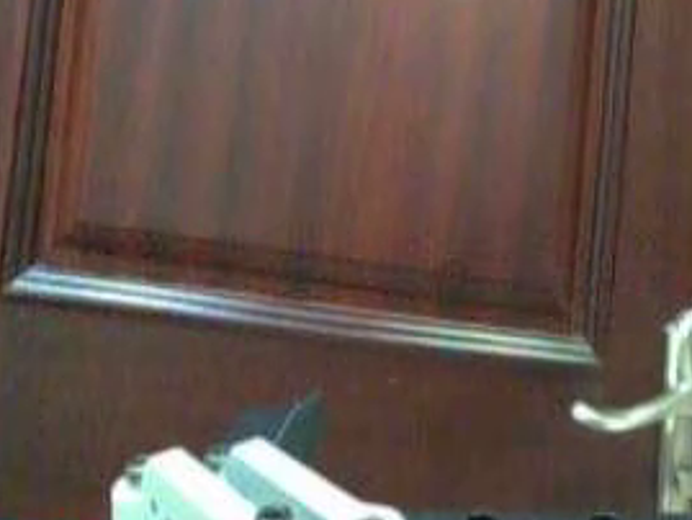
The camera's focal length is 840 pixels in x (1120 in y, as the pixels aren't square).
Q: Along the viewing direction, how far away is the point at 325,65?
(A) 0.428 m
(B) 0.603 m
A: (B) 0.603 m
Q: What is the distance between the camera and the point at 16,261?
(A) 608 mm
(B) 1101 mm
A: (A) 608 mm
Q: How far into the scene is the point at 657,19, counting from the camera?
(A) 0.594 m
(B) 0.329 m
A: (A) 0.594 m
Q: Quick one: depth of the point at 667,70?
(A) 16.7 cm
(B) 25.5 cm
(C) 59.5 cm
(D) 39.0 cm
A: (C) 59.5 cm
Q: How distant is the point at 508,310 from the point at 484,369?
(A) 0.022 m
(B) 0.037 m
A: (B) 0.037 m
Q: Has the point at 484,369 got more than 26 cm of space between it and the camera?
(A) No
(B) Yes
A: (B) Yes
